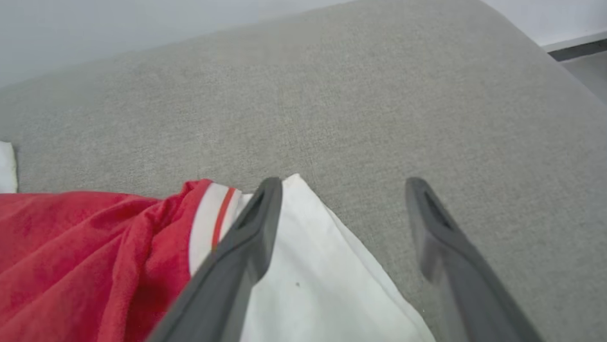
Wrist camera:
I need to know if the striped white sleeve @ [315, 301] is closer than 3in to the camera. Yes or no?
no
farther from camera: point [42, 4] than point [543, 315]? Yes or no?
yes
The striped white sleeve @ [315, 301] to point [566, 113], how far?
The striped white sleeve @ [315, 301] and point [566, 113] are 9.4in apart.
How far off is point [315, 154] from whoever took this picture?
Along the camera's viewing axis, point [315, 154] is 9.2in out.
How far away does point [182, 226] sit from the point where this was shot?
Point [182, 226] lies at roughly 7.1in from the camera.
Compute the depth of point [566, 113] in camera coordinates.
The distance between the lens and point [566, 113] is 8.8in.
